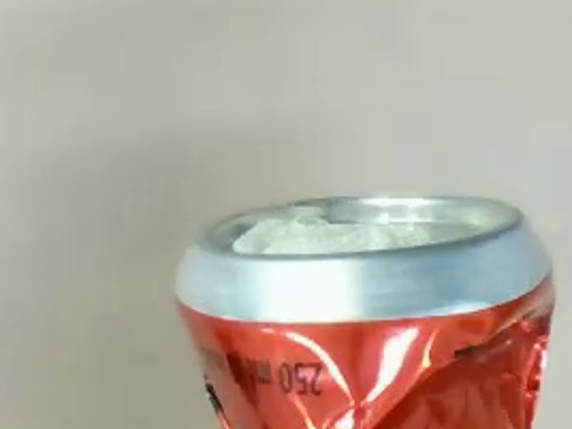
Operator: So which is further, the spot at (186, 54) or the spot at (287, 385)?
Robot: The spot at (186, 54) is the more distant one.
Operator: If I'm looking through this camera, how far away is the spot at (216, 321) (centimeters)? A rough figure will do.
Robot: It's about 10 cm away.
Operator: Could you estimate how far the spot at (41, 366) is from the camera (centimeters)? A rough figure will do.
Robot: It's roughly 26 cm from the lens.
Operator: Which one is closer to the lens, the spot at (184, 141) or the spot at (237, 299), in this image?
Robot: Going with the spot at (237, 299).
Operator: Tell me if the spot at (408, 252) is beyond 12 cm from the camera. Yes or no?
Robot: no
